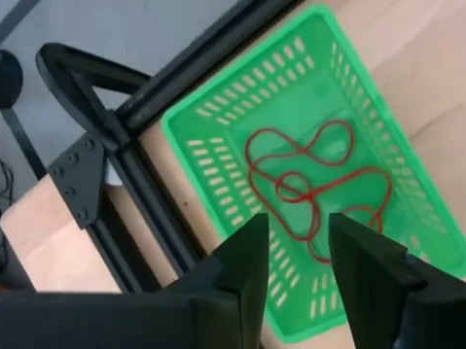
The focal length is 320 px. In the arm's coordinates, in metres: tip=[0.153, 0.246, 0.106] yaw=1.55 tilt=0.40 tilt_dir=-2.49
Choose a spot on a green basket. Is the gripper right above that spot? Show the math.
Green basket: pixel (297, 84)
Spot straight below the gripper: (326, 199)
Offset right in the image ≈ -0.020 m
Offset up in the image ≈ 0.078 m
Image right, in the arm's axes = (cos(yaw), sin(yaw)) = (cos(1.55), sin(1.55)) = (0.021, 1.000)
Image up, in the arm's axes = (-sin(yaw), cos(yaw)) = (-1.000, 0.021)
Move = offset right × image right + offset up × image up = -0.020 × (0.021, 1.000) + 0.078 × (-1.000, 0.021) = (-0.078, -0.018) m
New position = tip + move = (0.153, 0.246) + (-0.078, -0.018) = (0.075, 0.228) m
Distance to move = √((-0.078)² + (-0.018)²) = 0.080 m
Lined up (within 0.02 m)? 0.080 ≥ 0.02, so no
